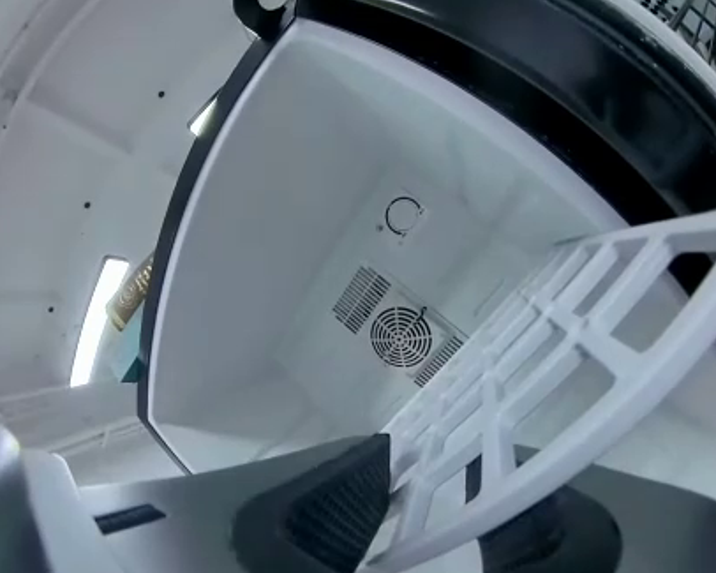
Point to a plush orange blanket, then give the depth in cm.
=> There isn't a plush orange blanket in this view.
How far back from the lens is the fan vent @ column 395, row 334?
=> I'd say 33.0 cm.
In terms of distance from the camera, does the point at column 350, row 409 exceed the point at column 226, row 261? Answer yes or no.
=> yes
